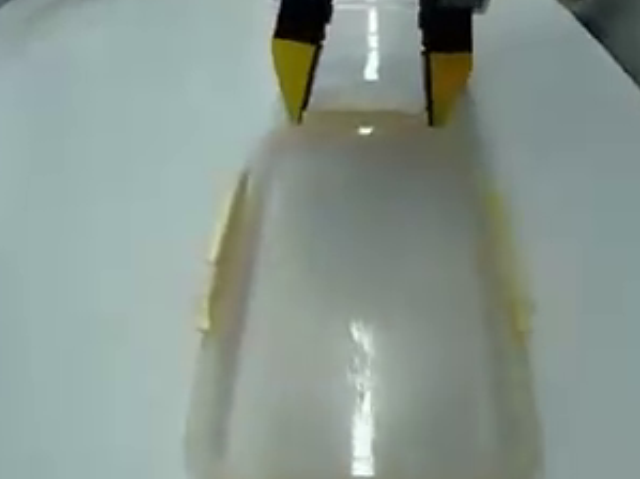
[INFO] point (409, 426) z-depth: 13 centimeters.
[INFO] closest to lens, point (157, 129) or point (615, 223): Point (615, 223).
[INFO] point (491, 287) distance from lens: 16 centimeters.
